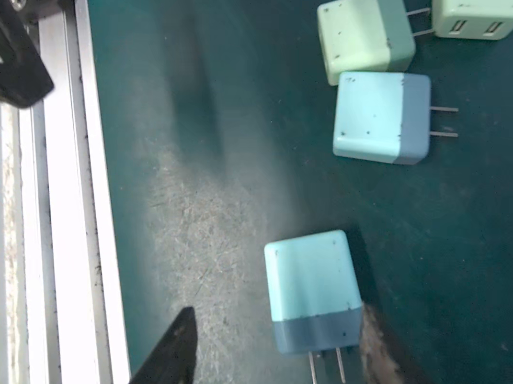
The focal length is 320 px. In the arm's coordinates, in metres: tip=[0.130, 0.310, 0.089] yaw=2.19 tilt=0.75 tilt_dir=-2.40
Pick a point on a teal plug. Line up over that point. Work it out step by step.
Teal plug: pixel (311, 291)
Spot straight below the gripper: (294, 304)
Gap right in the picture: about 0.008 m
Gap up in the picture: about 0.006 m
Picture right, in the arm's axes = (cos(yaw), sin(yaw)) = (cos(2.19), sin(2.19)) = (-0.580, 0.814)
Picture up, in the arm's axes = (-sin(yaw), cos(yaw)) = (-0.814, -0.580)
Move = gap right * picture right + gap up * picture up = 0.008 * (-0.580, 0.814) + 0.006 * (-0.814, -0.580) = (-0.010, 0.003) m
Goal = tip + move = (0.130, 0.310) + (-0.010, 0.003) = (0.120, 0.313) m
Distance to move = sqrt((-0.010)^2 + 0.003^2) = 0.010 m
Lined up before moving (within 0.02 m)? 0.010 < 0.02, so yes
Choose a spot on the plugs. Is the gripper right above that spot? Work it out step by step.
Plugs: pixel (380, 117)
Spot straight below the gripper: (294, 304)
Gap right in the picture: about 0.044 m
Gap up in the picture: about 0.083 m
Picture right, in the arm's axes = (cos(yaw), sin(yaw)) = (cos(2.19), sin(2.19)) = (-0.580, 0.814)
Picture up, in the arm's axes = (-sin(yaw), cos(yaw)) = (-0.814, -0.580)
Move = gap right * picture right + gap up * picture up = 0.044 * (-0.580, 0.814) + 0.083 * (-0.814, -0.580) = (-0.093, -0.012) m
Goal = tip + move = (0.130, 0.310) + (-0.093, -0.012) = (0.037, 0.298) m
Distance to move = sqrt((-0.093)^2 + (-0.012)^2) = 0.094 m
Lined up (within 0.02 m)? 0.094 >= 0.02, so no
